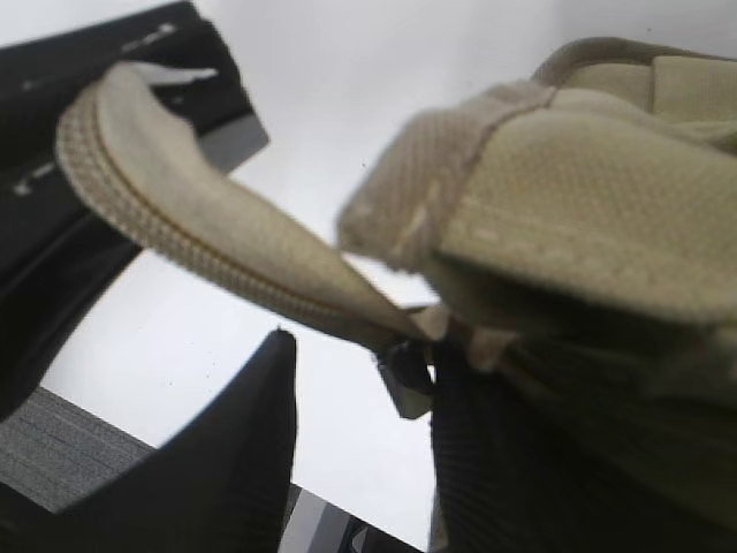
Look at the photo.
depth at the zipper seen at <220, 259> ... 3 inches
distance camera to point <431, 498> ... 12 inches
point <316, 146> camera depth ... 11 inches
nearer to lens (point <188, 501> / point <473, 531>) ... point <188, 501>
